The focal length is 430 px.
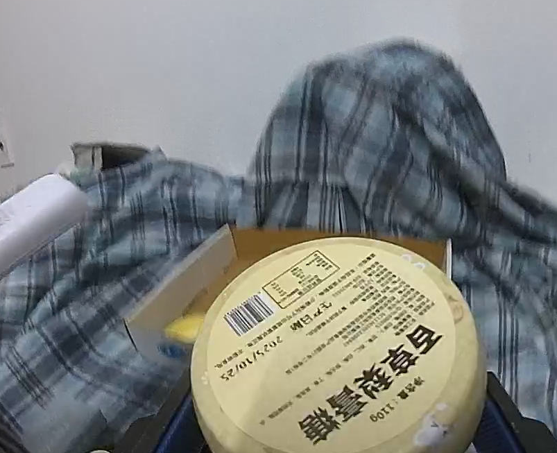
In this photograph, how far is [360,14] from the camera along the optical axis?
50.5 centimetres

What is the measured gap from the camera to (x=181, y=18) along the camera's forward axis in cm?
61.1

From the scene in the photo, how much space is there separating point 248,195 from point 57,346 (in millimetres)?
252

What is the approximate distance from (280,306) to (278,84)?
1.761ft

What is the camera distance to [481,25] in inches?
17.49

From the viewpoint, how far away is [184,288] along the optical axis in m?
0.402

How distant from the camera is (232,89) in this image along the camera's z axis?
62.4 cm

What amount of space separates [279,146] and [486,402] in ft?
1.238

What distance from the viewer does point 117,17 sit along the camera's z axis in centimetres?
65.8

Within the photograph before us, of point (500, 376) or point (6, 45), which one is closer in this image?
point (500, 376)

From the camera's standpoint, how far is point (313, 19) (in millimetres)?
533

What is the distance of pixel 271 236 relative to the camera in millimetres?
455

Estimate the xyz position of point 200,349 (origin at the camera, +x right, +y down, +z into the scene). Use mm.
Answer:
(-20, 29, 100)

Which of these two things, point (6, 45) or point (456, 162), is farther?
point (6, 45)

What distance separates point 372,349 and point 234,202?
0.441 m

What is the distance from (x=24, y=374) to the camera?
30.7 cm

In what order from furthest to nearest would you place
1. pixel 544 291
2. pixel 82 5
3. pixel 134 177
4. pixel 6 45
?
1. pixel 6 45
2. pixel 82 5
3. pixel 134 177
4. pixel 544 291

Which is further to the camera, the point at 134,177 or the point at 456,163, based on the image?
the point at 134,177

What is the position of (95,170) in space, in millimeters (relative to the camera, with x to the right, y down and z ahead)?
(-323, -102, 701)

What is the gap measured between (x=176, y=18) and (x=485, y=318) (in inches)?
23.97

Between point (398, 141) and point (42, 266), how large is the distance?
0.418m

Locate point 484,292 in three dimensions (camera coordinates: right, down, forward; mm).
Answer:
(192, 60, 363)

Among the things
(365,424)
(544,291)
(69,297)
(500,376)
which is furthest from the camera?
(69,297)
